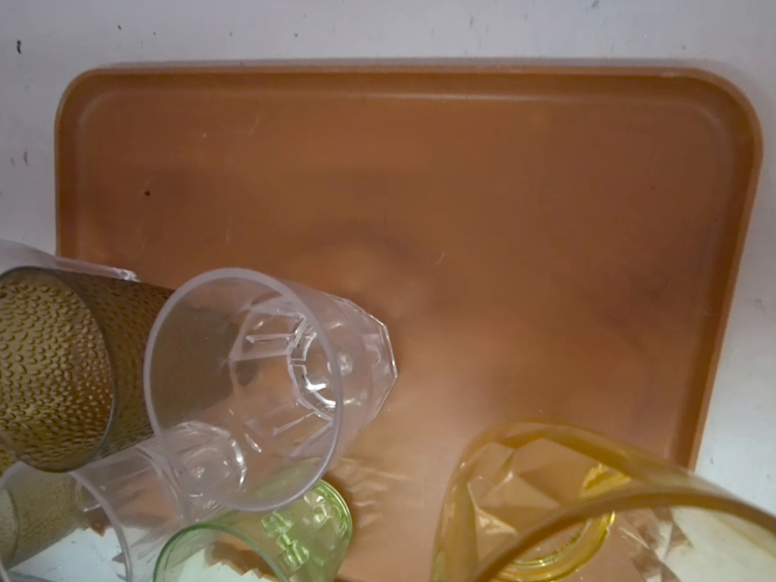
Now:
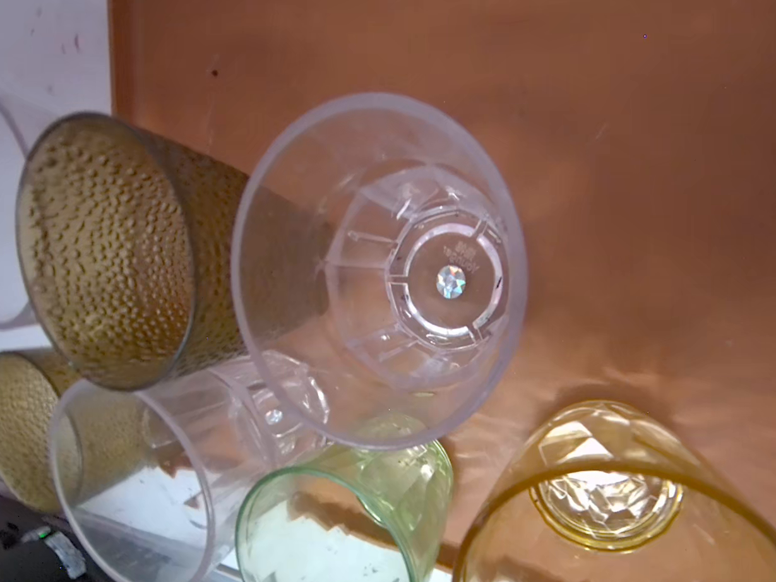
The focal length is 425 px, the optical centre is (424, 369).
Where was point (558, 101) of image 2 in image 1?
[412, 232]
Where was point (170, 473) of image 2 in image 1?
[100, 532]
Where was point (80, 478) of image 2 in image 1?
[15, 542]
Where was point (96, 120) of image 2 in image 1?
[39, 270]
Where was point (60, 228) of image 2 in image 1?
[6, 340]
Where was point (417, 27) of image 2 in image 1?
[307, 172]
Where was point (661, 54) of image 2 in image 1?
[478, 205]
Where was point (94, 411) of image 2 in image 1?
[31, 484]
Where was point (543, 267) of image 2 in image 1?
[409, 353]
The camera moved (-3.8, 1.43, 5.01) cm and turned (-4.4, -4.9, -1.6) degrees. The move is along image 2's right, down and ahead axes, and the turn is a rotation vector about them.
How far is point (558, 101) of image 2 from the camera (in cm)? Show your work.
In image 1: (412, 232)
Lens distortion: small, but non-square pixels can throw off triangulation
Estimated depth ≈ 16.6 cm
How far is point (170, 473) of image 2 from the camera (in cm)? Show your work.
In image 1: (100, 532)
Lens distortion: small, but non-square pixels can throw off triangulation
Estimated depth ≈ 20.9 cm
